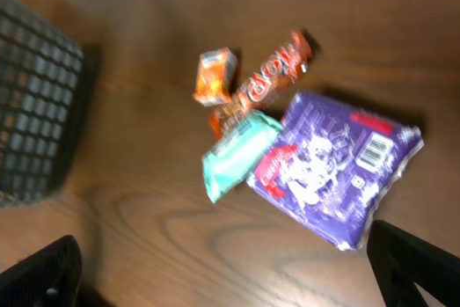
(1) If a tape measure were stretched from the green packet located at 230,160 to the purple packet located at 324,175, which way would it unroll in the image, left or right? Answer in JSON.
Solution: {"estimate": "right"}
(2) If a tool must reach the barcode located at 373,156 from the side not facing the green packet located at 230,160, is that left or right, from the camera's view? Answer in JSON.
Solution: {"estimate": "right"}
(3) Placing ten identical items end to end, which would make the shorter row: ten of the barcode or the purple packet located at 324,175? Answer in JSON.
Solution: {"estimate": "the barcode"}
(4) If one were laid flat on top of the other, which could completely hide the other from above, the barcode or the purple packet located at 324,175? Answer in JSON.
Solution: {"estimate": "the purple packet"}
